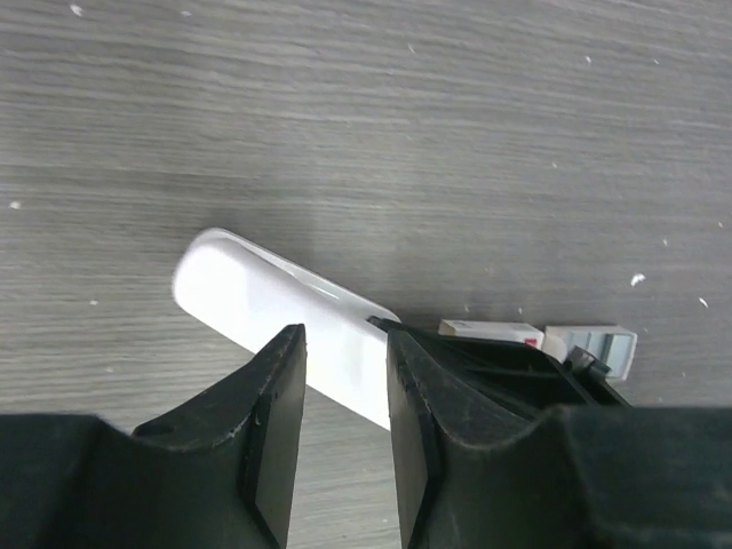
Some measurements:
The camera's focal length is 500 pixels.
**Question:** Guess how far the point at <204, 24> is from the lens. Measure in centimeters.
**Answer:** Roughly 18 cm.

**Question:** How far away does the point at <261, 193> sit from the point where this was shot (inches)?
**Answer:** Roughly 8 in.

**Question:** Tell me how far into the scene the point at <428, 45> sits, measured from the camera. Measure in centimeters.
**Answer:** About 22 cm from the camera.

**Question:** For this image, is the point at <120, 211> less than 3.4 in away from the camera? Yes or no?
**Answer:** no

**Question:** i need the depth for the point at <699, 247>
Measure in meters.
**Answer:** Around 0.31 m.

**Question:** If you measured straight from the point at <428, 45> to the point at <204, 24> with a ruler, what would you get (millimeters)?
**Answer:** They're about 94 mm apart.

